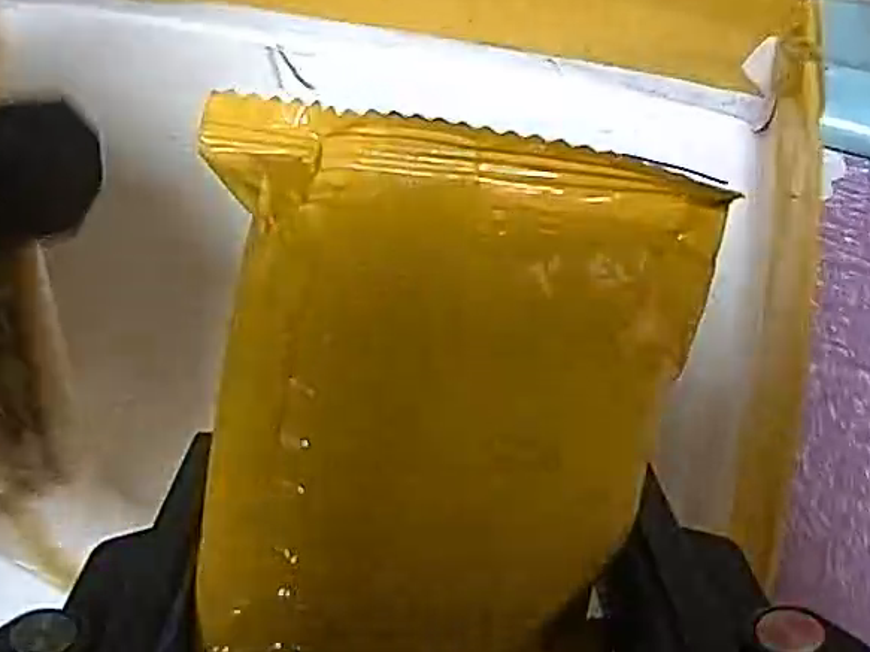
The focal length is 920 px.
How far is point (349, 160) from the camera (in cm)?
8.8
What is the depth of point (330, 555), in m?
0.088
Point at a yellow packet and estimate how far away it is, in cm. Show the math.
Pixel: (464, 318)
Edge pixels: (220, 391), (651, 448)
Span in pixels = √((651 − 220)² + (448 − 391)²) = 435 px
Physical span ≈ 4.4 cm
Depth = focal length × physical span ÷ span in pixels = 920 × 4.4 ÷ 435 = 9.3 cm
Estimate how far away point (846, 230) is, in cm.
19.2
